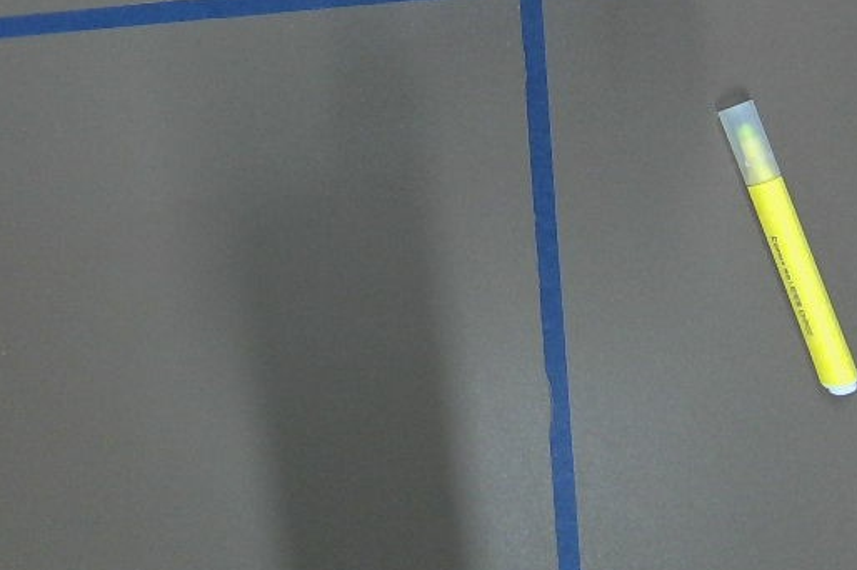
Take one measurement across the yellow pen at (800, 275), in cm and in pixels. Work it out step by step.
Physical size ≈ 13.4 cm
Edge pixels: (735, 106), (846, 394)
Size in pixels = √((846 - 735)² + (394 - 106)²) = 309 px
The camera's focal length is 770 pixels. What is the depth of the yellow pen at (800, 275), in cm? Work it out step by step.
Depth = focal length · physical size / size in pixels = 770 · 13.4 / 309 = 33.4 cm
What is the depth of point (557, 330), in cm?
35.4
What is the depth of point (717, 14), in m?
0.34
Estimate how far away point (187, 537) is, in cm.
36.9
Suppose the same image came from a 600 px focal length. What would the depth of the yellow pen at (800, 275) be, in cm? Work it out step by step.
Depth = focal length · physical size / size in pixels = 600 · 13.4 / 309 = 26.0 cm
